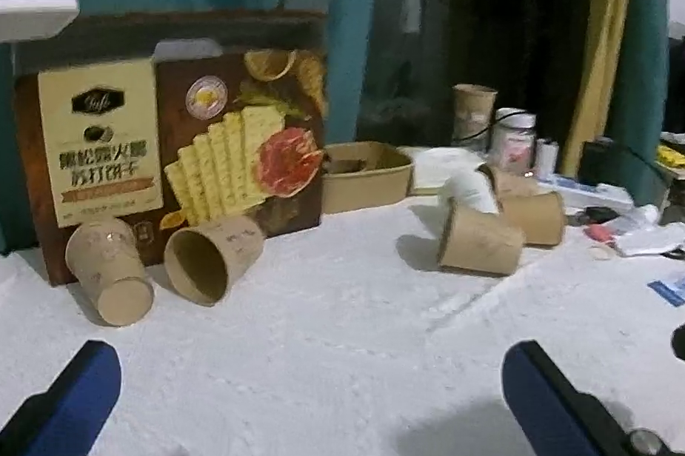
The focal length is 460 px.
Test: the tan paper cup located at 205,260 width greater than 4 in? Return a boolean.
False
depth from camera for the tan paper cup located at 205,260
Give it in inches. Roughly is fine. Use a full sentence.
Looking through the camera, the tan paper cup located at 205,260 is about 18 in away.
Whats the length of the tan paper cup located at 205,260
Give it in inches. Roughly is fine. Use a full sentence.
In the real world, the longest dimension of the tan paper cup located at 205,260 is about 4 in.
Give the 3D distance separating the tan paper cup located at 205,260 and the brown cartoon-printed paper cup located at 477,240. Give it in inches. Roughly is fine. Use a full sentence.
The distance from the tan paper cup located at 205,260 to the brown cartoon-printed paper cup located at 477,240 is 11 in.
